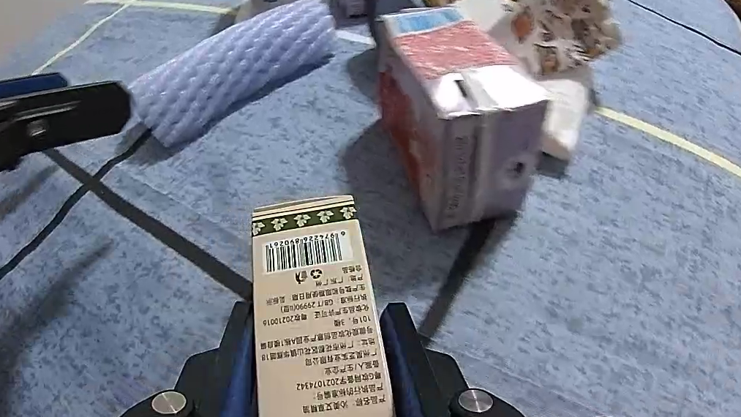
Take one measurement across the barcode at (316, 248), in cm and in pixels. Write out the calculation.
Physical span: about 2.2 cm
Endpoints: (264, 257), (348, 244)
Span in pixels = sqrt((348 - 264)^2 + (257 - 244)^2) = 85 px
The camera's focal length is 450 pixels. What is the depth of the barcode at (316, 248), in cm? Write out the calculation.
Depth = focal length * physical span / span in pixels = 450 * 2.2 / 85 = 11.6 cm
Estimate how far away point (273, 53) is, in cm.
21.2
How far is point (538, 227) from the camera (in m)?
0.150
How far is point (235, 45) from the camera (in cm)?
20.7
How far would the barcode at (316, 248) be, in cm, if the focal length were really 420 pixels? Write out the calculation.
Depth = focal length * physical span / span in pixels = 420 * 2.2 / 85 = 10.9 cm
